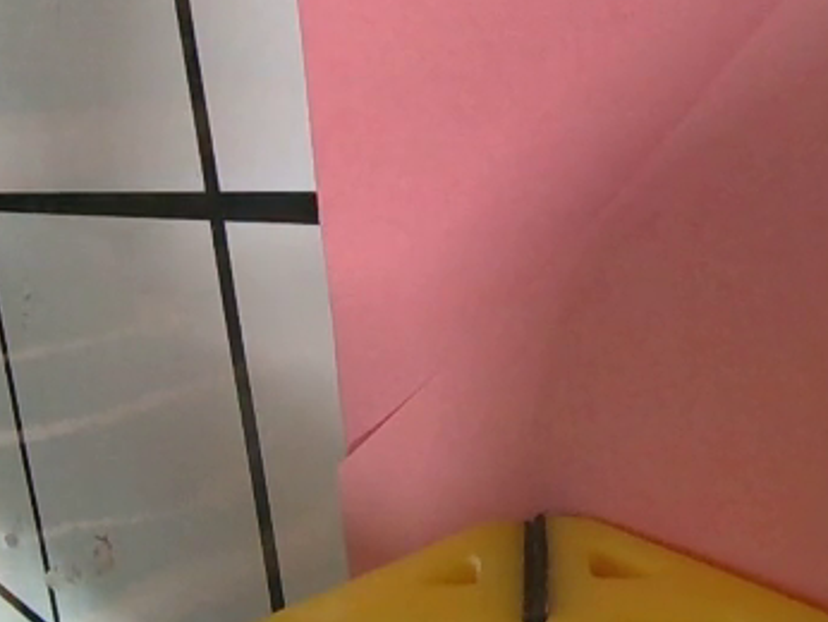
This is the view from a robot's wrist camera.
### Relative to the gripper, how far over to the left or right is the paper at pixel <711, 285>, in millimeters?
For the paper at pixel <711, 285>: 13 mm to the right.

